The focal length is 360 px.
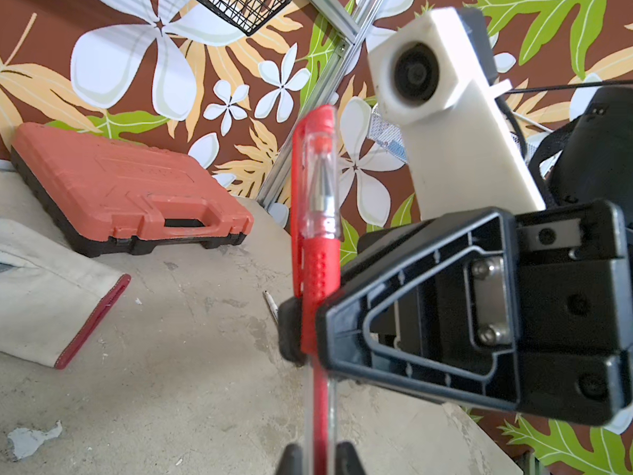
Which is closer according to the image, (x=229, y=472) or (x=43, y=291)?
(x=229, y=472)

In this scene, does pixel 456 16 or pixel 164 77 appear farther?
pixel 164 77

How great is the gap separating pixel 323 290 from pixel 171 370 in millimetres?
301

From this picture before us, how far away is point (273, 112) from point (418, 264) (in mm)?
705

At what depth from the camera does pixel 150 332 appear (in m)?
0.359

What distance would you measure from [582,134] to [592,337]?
0.117 m

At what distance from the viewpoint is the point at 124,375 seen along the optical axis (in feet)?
1.004

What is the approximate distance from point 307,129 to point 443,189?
0.086m

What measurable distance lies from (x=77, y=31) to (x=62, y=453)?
1.426ft

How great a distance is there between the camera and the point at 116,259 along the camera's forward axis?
0.415 metres

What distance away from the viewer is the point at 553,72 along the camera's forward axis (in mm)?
592

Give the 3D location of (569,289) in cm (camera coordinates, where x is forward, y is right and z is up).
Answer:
(11.6, 8.3, -1.6)

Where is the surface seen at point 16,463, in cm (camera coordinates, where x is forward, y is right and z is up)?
(21.8, -19.0, -13.4)

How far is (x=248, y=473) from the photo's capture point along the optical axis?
296mm

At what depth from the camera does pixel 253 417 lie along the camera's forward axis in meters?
0.346

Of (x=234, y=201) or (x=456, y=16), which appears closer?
(x=456, y=16)

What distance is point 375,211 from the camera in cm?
75.9

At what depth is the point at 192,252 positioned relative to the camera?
0.514m

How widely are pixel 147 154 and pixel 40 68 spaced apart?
0.151 meters

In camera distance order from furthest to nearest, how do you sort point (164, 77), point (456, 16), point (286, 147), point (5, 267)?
1. point (286, 147)
2. point (164, 77)
3. point (5, 267)
4. point (456, 16)

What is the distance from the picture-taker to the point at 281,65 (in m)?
0.699

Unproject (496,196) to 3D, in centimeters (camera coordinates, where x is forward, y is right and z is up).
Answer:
(14.8, 7.4, 1.5)

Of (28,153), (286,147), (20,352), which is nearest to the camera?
(20,352)
